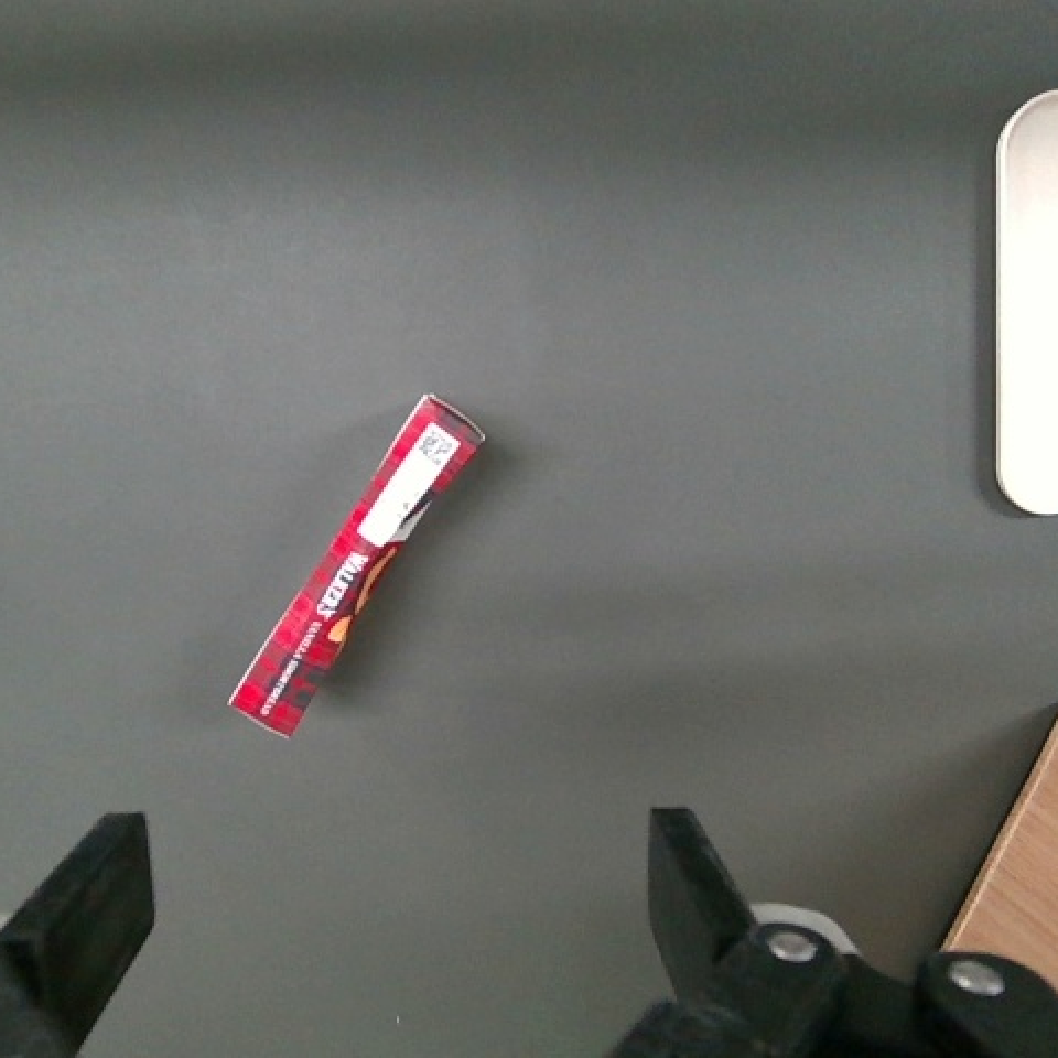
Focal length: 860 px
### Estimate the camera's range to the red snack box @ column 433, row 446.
47.5 centimeters

